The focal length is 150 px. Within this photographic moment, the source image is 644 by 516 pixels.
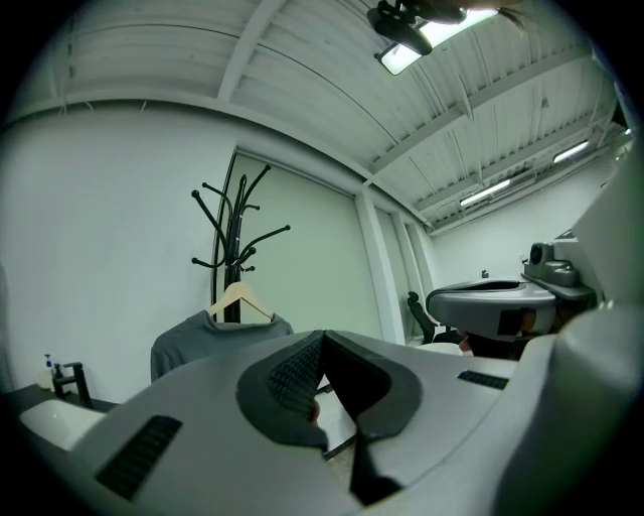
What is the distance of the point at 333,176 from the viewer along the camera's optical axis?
1.700 meters

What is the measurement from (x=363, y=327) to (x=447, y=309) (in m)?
1.520

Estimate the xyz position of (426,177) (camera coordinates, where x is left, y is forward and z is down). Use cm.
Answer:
(-182.5, 220.2, -137.0)

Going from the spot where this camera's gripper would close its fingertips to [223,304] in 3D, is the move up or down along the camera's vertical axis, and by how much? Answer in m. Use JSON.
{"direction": "down", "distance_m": 0.071}

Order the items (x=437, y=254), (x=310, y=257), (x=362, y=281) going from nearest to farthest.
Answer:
(x=310, y=257) → (x=362, y=281) → (x=437, y=254)

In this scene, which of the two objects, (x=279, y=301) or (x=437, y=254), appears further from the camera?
(x=437, y=254)

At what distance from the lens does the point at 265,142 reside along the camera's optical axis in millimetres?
1143

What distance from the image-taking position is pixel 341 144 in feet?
5.188

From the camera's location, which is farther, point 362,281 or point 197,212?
point 362,281

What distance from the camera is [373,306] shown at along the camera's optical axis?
160.7 cm

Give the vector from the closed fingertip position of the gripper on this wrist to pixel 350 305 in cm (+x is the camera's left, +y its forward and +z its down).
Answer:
(-26.0, 128.7, 43.0)

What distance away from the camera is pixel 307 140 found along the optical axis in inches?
51.45

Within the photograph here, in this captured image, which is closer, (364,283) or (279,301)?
(279,301)

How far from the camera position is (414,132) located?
1398 mm

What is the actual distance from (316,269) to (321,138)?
1417 millimetres

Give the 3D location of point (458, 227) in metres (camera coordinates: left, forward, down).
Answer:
(-3.872, 3.444, -0.805)

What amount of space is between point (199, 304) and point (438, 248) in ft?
16.893

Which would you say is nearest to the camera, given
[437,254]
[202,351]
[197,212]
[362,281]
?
[202,351]

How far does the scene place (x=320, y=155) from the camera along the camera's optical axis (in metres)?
1.557

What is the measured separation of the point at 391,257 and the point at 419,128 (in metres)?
1.786

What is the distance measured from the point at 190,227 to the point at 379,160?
7.262 ft

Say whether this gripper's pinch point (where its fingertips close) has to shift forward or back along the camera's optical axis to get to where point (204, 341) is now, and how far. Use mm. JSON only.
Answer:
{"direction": "forward", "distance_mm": 154}

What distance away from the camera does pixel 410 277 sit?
2.296 metres

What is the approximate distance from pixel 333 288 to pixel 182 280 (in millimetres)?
1102

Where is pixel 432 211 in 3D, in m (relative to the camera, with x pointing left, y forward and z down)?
(-2.758, 3.260, -1.117)

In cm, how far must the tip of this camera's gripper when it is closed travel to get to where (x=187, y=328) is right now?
34.9

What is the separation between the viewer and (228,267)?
43.9cm
